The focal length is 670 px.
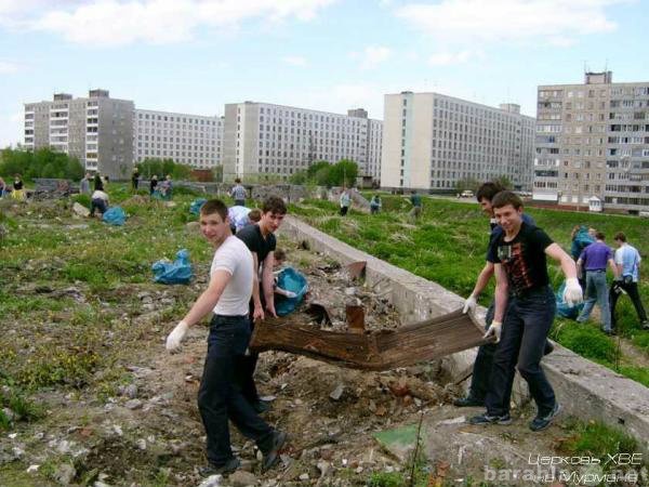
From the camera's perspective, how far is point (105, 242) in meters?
12.5

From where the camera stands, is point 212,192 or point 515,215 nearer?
point 515,215

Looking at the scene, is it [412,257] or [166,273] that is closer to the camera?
[166,273]

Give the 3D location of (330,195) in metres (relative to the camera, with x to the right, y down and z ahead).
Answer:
(0.33, -2.69, 37.56)

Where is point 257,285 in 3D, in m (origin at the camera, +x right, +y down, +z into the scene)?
(-0.51, 0.32, 5.19)

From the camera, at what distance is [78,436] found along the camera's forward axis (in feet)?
13.3

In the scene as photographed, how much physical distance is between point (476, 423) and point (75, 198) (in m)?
20.5

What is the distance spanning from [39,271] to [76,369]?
4.33 metres

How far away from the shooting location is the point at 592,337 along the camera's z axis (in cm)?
822

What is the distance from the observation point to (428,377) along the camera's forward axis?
5.88 metres

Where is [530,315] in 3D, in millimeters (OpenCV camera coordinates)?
(1267, 442, 4137)

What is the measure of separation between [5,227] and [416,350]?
1270 cm

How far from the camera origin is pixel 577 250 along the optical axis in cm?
1160

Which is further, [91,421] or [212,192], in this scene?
[212,192]

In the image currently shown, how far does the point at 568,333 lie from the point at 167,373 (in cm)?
528

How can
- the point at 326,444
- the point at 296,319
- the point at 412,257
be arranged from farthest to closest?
the point at 412,257, the point at 296,319, the point at 326,444

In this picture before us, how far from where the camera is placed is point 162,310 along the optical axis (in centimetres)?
755

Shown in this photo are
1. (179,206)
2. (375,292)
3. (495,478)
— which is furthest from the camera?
(179,206)

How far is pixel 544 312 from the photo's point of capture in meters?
4.12

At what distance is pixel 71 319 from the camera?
675 centimetres

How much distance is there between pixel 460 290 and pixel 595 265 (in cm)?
207

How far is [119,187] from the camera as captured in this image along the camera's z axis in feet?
114

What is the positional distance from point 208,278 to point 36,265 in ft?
7.88
